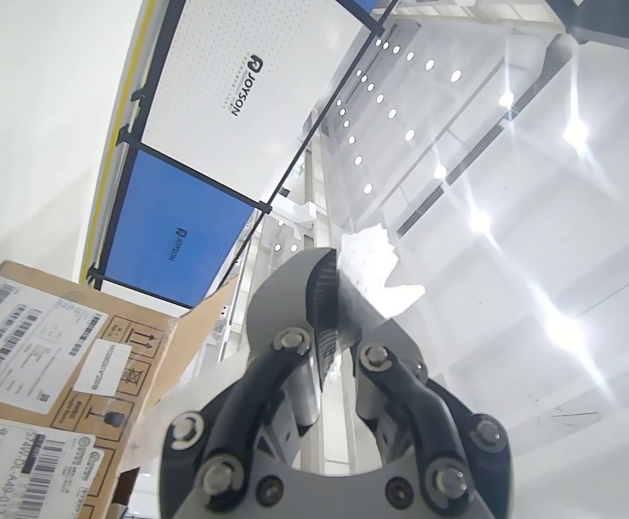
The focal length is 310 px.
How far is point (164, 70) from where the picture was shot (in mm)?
2011

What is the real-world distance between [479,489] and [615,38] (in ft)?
1.611

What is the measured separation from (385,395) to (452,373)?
543.6 centimetres

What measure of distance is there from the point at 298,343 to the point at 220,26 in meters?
2.327

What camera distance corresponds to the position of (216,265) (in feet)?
9.829

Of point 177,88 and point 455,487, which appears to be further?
point 177,88

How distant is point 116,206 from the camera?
8.544 feet

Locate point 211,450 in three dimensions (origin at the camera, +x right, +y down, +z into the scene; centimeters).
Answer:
(-2.2, 4.0, 6.3)

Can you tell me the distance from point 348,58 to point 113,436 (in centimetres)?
231.1

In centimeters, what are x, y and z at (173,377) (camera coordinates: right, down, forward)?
(-23.1, 19.2, 50.0)

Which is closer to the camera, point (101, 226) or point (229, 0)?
point (229, 0)

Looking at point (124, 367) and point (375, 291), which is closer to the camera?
point (375, 291)

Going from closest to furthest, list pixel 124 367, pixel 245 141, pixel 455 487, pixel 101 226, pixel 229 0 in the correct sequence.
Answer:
1. pixel 455 487
2. pixel 124 367
3. pixel 229 0
4. pixel 245 141
5. pixel 101 226

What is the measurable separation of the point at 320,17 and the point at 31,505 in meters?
2.282

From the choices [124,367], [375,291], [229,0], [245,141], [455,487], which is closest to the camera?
[455,487]

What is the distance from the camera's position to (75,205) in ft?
1.267

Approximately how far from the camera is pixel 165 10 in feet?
6.047

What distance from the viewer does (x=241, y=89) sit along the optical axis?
6.834ft

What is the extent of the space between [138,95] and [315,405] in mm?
2601

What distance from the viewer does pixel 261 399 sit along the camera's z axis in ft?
0.242

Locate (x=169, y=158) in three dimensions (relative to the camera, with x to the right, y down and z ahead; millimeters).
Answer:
(-1078, -756, 2369)

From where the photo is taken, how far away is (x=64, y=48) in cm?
23.3

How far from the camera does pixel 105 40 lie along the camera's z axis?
0.278m
